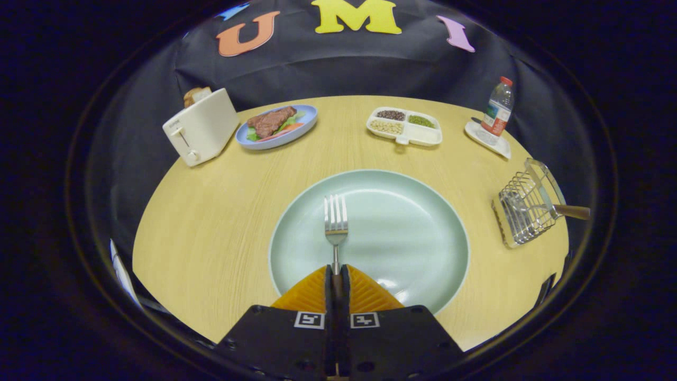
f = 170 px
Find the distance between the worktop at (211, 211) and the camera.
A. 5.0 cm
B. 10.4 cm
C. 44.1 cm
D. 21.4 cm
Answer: D
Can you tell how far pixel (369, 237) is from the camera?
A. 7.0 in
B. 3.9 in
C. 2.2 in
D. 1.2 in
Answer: A
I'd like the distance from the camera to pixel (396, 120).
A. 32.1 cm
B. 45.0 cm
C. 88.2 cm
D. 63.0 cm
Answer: A
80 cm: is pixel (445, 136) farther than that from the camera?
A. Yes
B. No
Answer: B
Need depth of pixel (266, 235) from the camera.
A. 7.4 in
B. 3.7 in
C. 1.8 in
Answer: A
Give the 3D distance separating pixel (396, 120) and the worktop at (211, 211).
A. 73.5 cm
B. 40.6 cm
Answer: B
